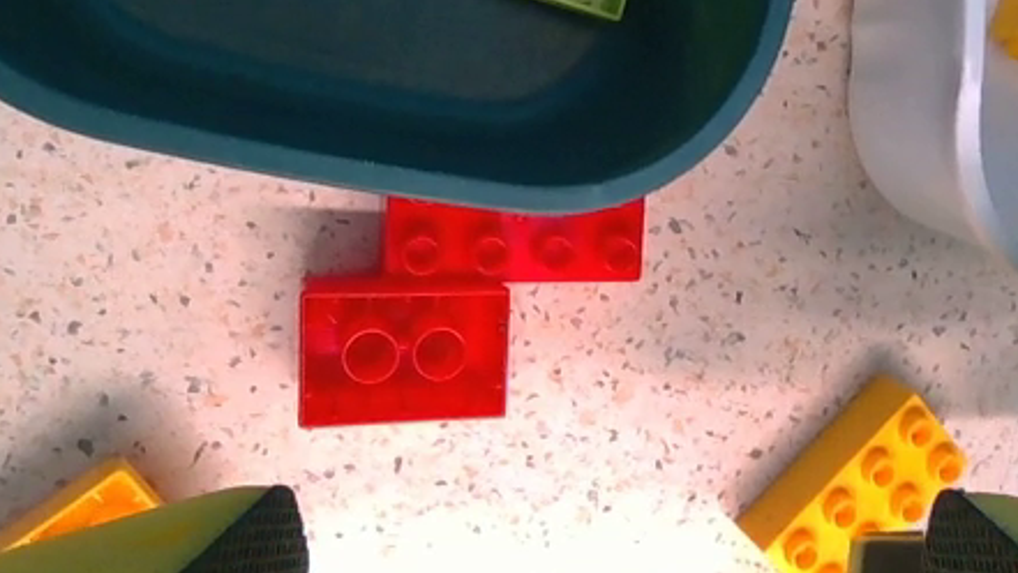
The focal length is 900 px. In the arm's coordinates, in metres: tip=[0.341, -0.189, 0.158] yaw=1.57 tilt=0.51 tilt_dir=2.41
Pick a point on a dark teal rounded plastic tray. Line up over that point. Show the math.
Dark teal rounded plastic tray: pixel (769, 35)
Going straight down, the gripper lands at: (431, 305)
Offset right in the picture ≈ 0.060 m
Offset up in the picture ≈ 0.059 m
Picture right, in the arm's axes = (cos(yaw), sin(yaw)) = (cos(1.57), sin(1.57)) = (0.001, 1.000)
Picture up, in the arm's axes = (-sin(yaw), cos(yaw)) = (-1.000, 0.001)
Move = offset right × picture right + offset up × picture up = 0.060 × (0.001, 1.000) + 0.059 × (-1.000, 0.001) = (-0.059, 0.060) m
Goal = tip + move = (0.341, -0.189) + (-0.059, 0.060) = (0.282, -0.129) m
Length of the move = √((-0.059)² + 0.060²) = 0.084 m
Already lined up (within 0.02 m)? 0.084 ≥ 0.02, so no
